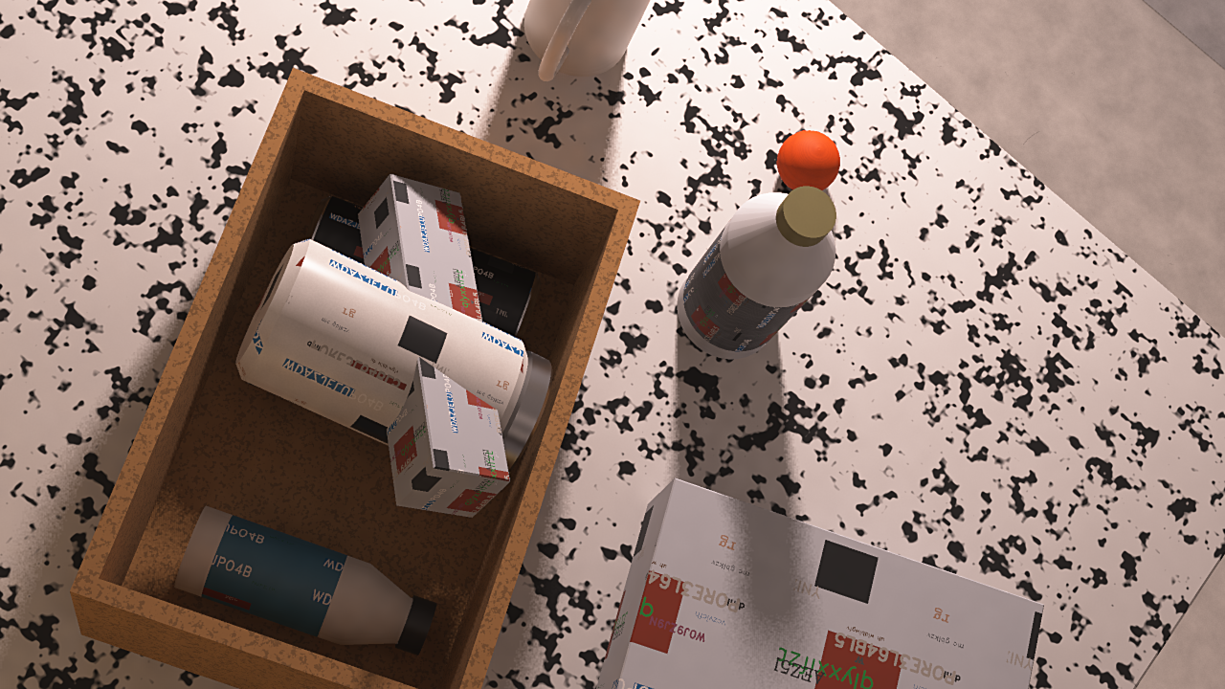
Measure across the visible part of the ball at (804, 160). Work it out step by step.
Real size ~ 3.8 cm
Edge pixels: (777, 160), (839, 160)
Size in pixels = 839 - 777 = 62 px
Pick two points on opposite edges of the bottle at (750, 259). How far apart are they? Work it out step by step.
Real size ~ 6.1 cm
Edge pixels: (720, 231), (800, 306)
Size in pixels = sqrt((800 - 720)**2 + (306 - 231)**2) = 110 px
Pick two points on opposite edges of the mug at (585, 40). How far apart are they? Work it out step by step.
Real size ~ 6.7 cm
Edge pixels: (527, 40), (630, 40)
Size in pixels = 630 - 527 = 103 px
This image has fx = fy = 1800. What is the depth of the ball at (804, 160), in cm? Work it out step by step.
Distance from the camera = focal length * real size / size in pixels = 1800 * 3.8 / 62 = 110.3 cm
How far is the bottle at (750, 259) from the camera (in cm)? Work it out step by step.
Distance from the camera = focal length * real size / size in pixels = 1800 * 6.1 / 110 = 99.8 cm
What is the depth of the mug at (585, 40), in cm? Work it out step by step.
Distance from the camera = focal length * real size / size in pixels = 1800 * 6.7 / 103 = 117.1 cm
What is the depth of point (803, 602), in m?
0.99
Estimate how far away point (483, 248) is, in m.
1.07
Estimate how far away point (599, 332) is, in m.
1.08
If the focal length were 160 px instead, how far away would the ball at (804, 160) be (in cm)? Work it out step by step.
Distance from the camera = focal length * real size / size in pixels = 160 * 3.8 / 62 = 9.8 cm
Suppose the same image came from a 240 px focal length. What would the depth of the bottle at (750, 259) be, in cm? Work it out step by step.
Distance from the camera = focal length * real size / size in pixels = 240 * 6.1 / 110 = 13.3 cm
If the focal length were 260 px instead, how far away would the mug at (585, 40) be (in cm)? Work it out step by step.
Distance from the camera = focal length * real size / size in pixels = 260 * 6.7 / 103 = 16.9 cm
